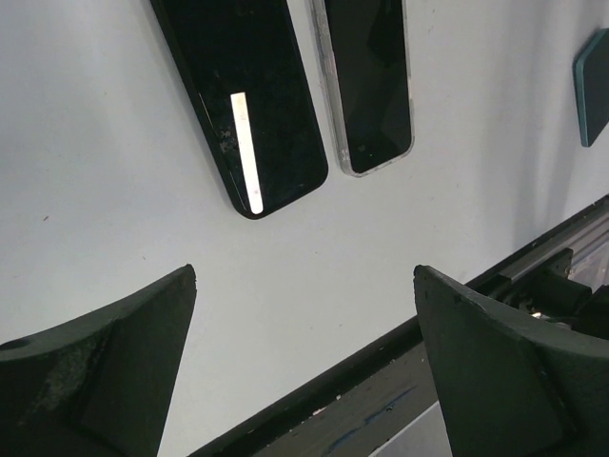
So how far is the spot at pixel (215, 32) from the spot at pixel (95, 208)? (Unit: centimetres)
Just about 11.9 centimetres.
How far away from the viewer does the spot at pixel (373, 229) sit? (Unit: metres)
It's 0.337 metres away.
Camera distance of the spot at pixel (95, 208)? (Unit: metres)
About 0.206 metres from the camera.
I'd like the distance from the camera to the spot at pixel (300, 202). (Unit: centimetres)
28.3 centimetres.
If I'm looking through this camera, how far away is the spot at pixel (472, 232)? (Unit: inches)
It's 17.1 inches away.
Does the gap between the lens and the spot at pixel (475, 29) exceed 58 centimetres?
No.
